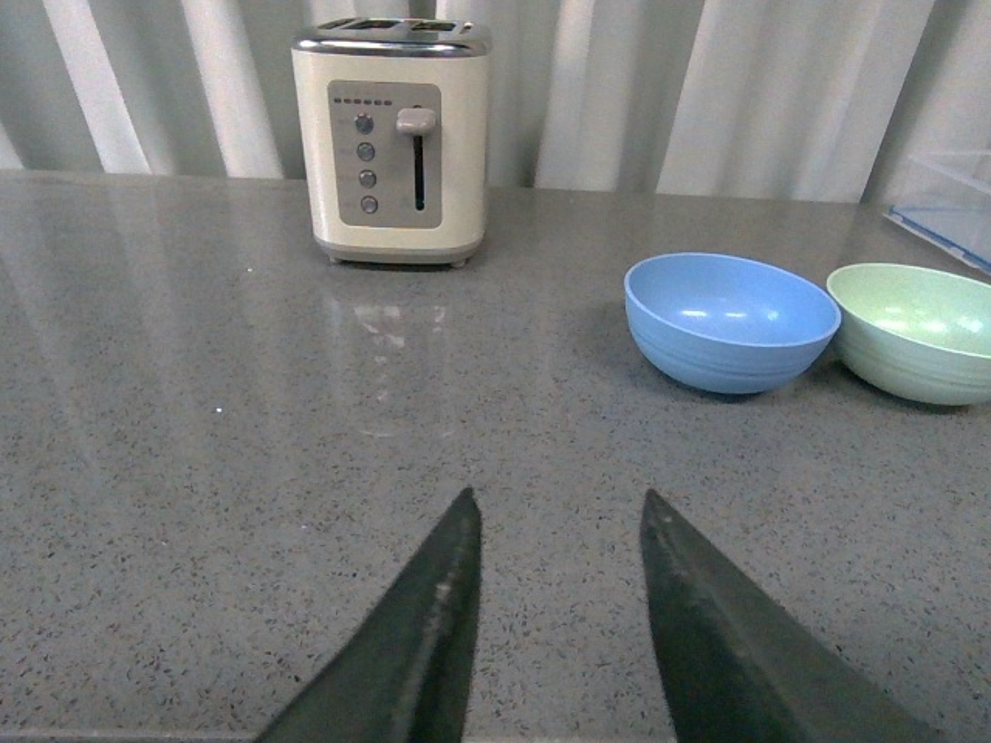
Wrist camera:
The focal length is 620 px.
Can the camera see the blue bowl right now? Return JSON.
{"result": true}

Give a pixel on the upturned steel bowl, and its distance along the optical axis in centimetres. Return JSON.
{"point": null, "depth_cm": null}

